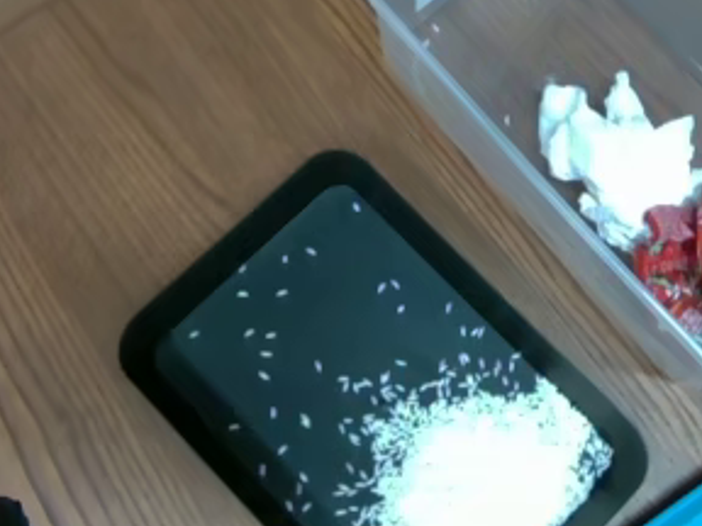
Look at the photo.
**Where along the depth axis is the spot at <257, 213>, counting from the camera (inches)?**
20 inches

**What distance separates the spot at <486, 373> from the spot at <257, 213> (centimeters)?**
18 centimeters

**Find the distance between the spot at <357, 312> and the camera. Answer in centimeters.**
50 centimeters

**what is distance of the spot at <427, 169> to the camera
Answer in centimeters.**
52 centimeters

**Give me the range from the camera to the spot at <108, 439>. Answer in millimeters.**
490 millimeters

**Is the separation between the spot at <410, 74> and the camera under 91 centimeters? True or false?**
True

